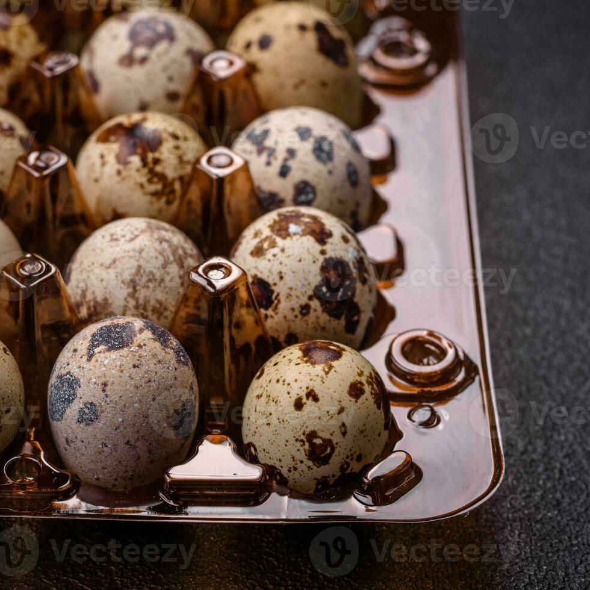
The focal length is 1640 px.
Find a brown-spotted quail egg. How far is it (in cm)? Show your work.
Pixel: (123, 402)
Endpoints: (114, 489), (128, 317)
Size in the image = √((128 − 114)² + (489 − 317)²) = 173 px
Actual size ≈ 3.0 cm
Depth = focal length × actual size / size in the image = 1640 × 3.0 / 173 = 28.4 cm
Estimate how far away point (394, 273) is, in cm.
33.3
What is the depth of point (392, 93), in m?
0.377
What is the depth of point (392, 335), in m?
0.319
